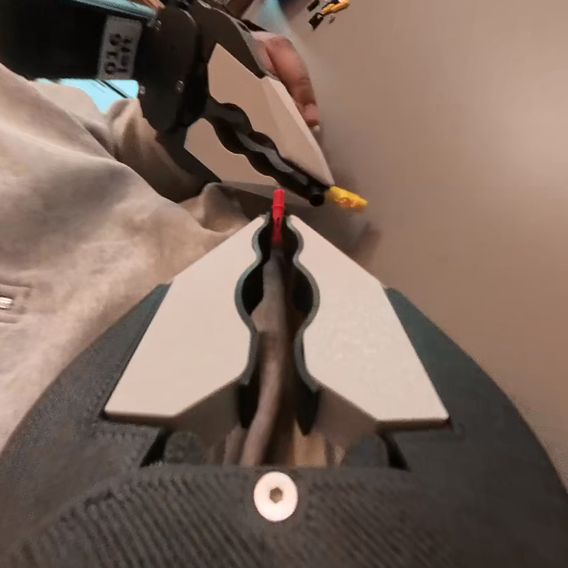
Looking through the camera, point [248, 279] is about 99 millimeters away.
Point [383, 61] lies at a distance from point [178, 81] of about 148 millimeters.
From where the picture was taken, point [17, 181] is about 215 millimeters away.
Measured from the camera, point [383, 61] is 246 millimeters away.
The distance from the camera to point [178, 81] is 202 millimeters.
Point [513, 258] sits 135 millimeters from the camera.
Seen from the camera, point [104, 208] lies at a depth of 259 millimeters.
